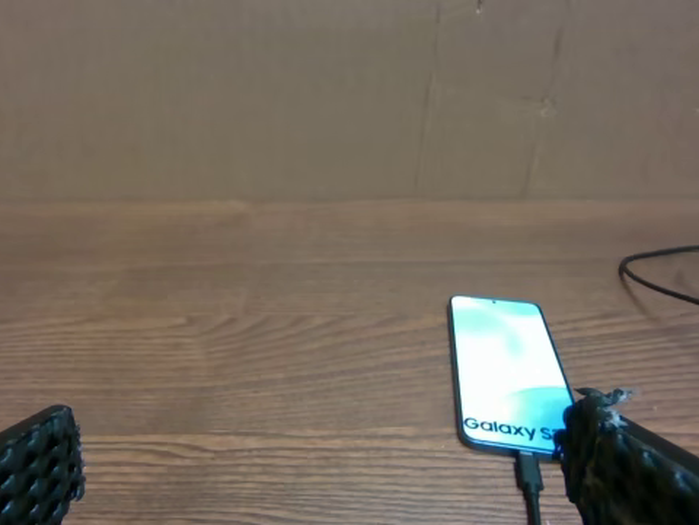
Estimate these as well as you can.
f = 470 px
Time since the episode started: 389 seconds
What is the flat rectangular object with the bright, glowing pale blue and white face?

A smartphone

Report the depth value at the spot at pixel (522, 153).

62.8 centimetres

For my depth test, please say which of the spot at pixel (409, 464) and the spot at pixel (140, 146) is the farther object.

the spot at pixel (140, 146)

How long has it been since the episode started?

389 seconds

In terms of distance to the camera, which is greater: the spot at pixel (607, 457) or the spot at pixel (150, 425)?

the spot at pixel (150, 425)

Estimate the camera's range to the cardboard wall at (280, 88).

55.5 centimetres

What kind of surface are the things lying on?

A brown wood-grain surface

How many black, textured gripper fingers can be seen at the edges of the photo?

There are two gripper fingers.

